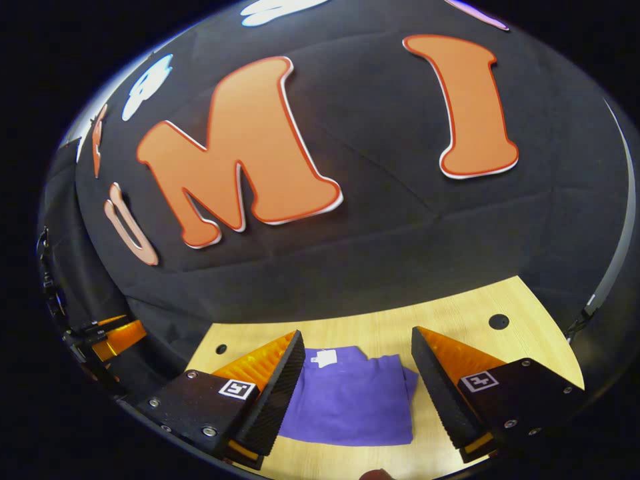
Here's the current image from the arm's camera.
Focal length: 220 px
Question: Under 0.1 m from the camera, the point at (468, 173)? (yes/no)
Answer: no

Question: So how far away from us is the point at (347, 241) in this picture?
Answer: 0.379 m

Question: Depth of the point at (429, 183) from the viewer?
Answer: 0.286 m

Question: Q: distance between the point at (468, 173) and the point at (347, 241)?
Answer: 0.247 m

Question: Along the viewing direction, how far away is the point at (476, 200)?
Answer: 0.290 m

